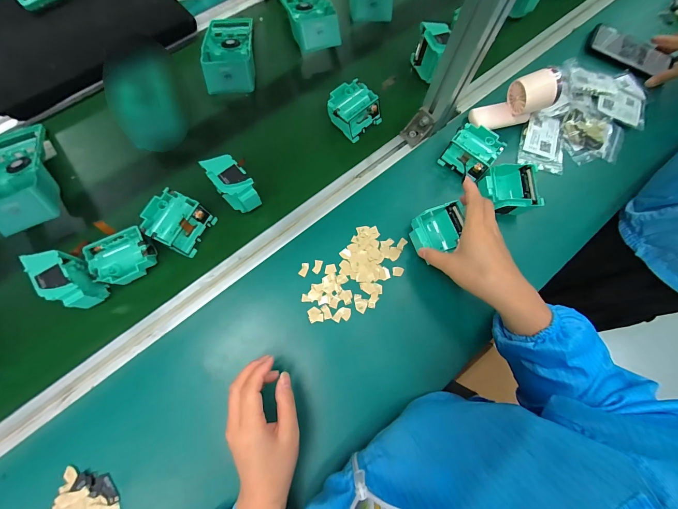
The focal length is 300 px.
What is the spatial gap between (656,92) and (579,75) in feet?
0.49

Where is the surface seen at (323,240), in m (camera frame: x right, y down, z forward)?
(-0.024, -0.022, 0.455)

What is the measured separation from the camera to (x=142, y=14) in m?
0.55

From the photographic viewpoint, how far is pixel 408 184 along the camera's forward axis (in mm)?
494

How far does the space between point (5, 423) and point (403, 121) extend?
2.308 ft

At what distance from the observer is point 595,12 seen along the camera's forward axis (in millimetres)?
593

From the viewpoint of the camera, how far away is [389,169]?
1.638 feet

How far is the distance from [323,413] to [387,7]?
2.302ft

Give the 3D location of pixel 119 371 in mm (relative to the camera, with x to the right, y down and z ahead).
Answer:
(-288, 154, 389)

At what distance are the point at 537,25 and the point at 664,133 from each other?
12.25 inches

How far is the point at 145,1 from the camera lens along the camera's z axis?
554 mm

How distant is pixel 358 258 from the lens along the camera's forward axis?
0.45 meters

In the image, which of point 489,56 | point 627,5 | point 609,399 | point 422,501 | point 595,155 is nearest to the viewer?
point 422,501

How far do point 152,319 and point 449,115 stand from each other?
1.804 ft

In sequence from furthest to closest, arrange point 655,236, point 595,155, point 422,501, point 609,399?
point 595,155
point 655,236
point 609,399
point 422,501

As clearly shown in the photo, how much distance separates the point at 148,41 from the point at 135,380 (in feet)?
1.89

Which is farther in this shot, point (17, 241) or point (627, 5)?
point (627, 5)

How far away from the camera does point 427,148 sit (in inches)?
19.93

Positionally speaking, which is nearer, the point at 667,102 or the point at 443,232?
the point at 443,232

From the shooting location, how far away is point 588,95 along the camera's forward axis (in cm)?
52.1

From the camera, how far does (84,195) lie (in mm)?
471

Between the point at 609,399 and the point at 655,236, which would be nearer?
the point at 609,399

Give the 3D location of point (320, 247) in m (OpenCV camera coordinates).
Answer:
(-0.028, -0.010, 0.451)
